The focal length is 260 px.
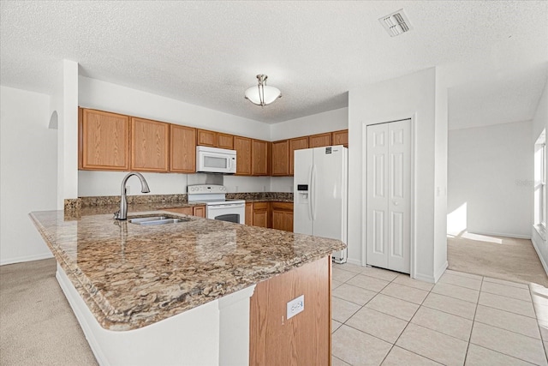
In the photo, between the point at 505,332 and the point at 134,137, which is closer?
the point at 505,332

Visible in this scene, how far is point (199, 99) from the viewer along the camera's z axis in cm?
426

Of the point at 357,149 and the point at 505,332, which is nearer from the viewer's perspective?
the point at 505,332

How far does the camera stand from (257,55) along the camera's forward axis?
2748 mm

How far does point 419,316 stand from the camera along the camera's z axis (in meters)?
2.25

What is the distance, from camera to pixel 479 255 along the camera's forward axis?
13.8 feet

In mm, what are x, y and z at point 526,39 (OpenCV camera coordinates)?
(2365, -1349, 2414)

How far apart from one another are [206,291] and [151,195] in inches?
150

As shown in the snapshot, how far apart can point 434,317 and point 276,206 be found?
3.13 m

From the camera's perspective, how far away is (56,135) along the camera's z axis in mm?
4121

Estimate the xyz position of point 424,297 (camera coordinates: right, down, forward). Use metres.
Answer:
(1.53, 1.17, 2.62)

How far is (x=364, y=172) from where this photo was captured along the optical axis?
359 cm

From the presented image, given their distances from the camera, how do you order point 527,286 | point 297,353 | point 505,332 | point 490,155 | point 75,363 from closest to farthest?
point 297,353, point 75,363, point 505,332, point 527,286, point 490,155

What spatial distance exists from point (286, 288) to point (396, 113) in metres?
3.02

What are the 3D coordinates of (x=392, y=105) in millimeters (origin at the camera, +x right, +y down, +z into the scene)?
(1535, -1008, 3330)

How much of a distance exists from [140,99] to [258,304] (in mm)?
3940

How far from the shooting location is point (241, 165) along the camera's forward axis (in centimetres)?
487

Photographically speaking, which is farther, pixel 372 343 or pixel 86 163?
pixel 86 163

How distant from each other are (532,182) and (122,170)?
762 centimetres

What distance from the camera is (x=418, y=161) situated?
3119 millimetres

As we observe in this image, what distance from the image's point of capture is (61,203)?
118 inches

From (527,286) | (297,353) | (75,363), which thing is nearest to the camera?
(297,353)

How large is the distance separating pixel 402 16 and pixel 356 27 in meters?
0.36
